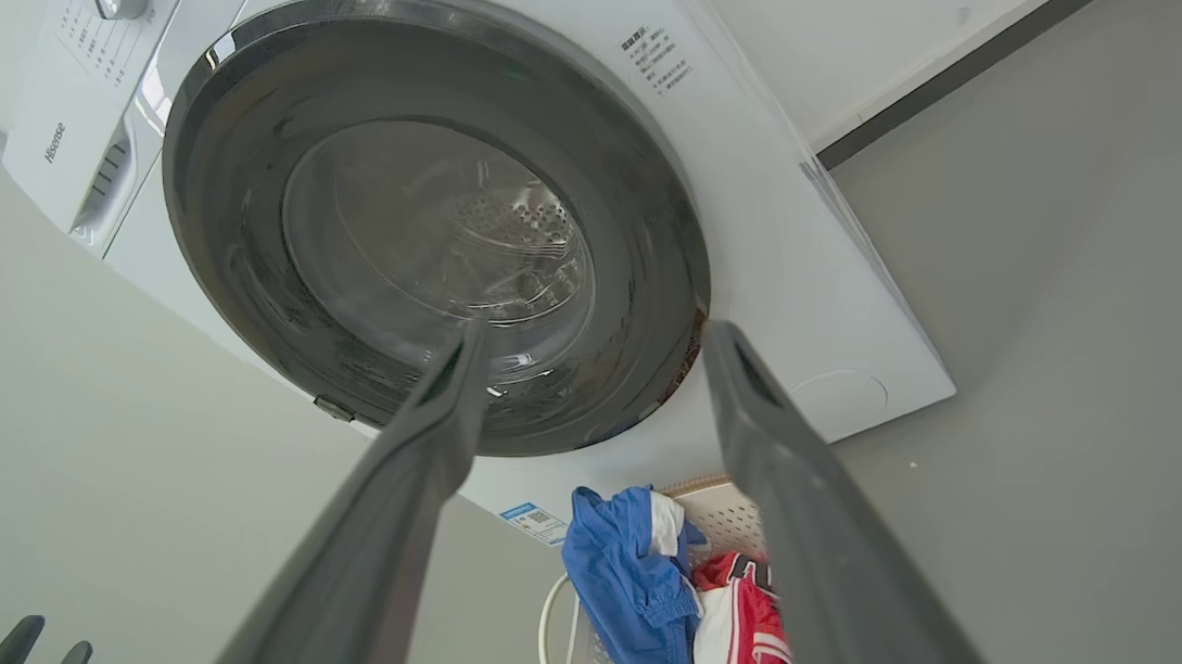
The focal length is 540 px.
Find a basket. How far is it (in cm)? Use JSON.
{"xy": [720, 510], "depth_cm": 57.8}
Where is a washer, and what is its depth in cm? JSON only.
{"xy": [388, 128], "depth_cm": 44.1}
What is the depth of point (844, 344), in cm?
52.4
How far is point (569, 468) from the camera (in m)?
0.697
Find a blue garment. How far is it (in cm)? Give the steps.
Position in the image: (628, 581)
Endpoints: (573, 584), (694, 594)
Size in pixels = √((694 − 573)² + (594 − 584)²) = 121 px
Actual size ≈ 13.2 cm
Distance from the camera = focal length × actual size ÷ size in pixels = 540 × 13.2 ÷ 121 = 58.9 cm
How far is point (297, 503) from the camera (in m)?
1.247
